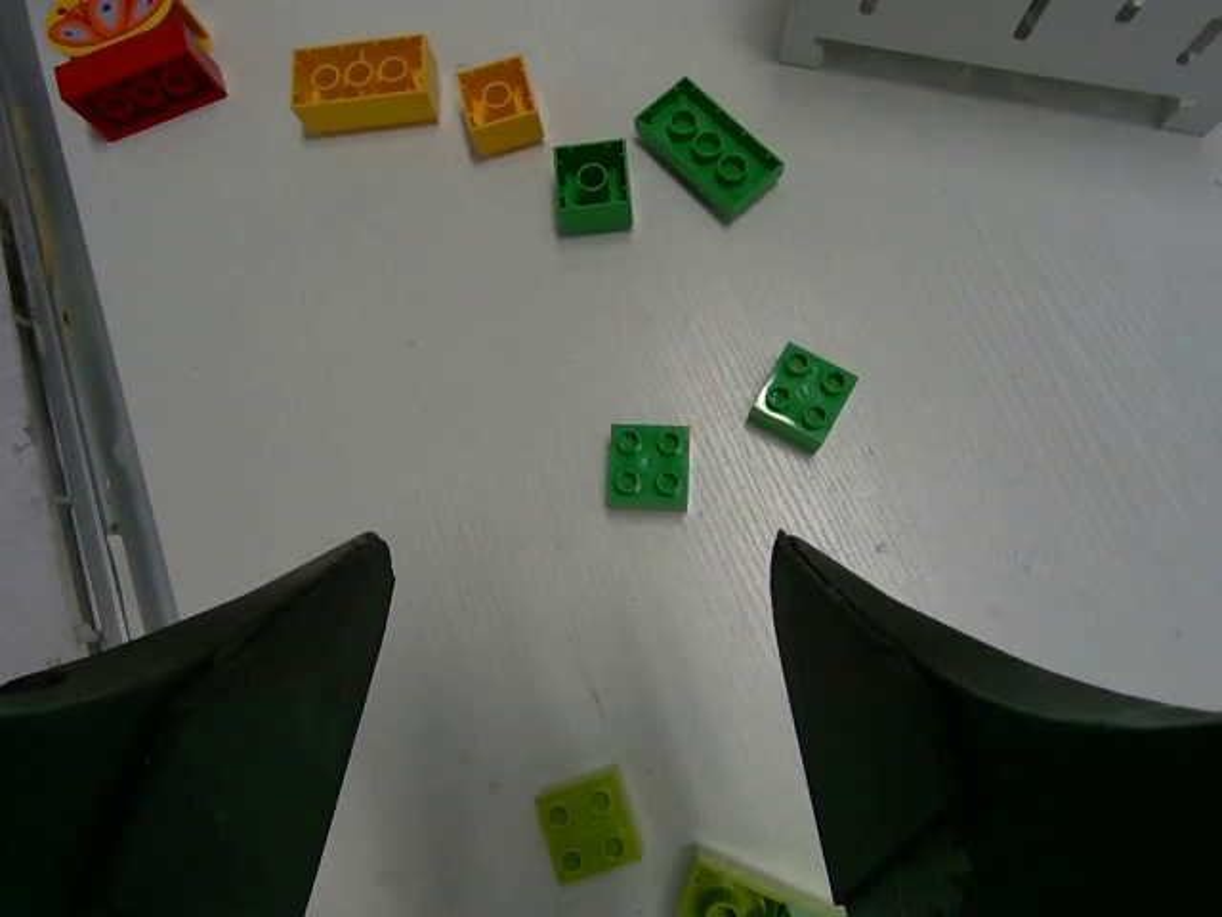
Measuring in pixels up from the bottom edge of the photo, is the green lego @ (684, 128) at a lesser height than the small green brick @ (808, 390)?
No

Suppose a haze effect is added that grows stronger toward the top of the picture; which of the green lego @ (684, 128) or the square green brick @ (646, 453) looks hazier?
The green lego

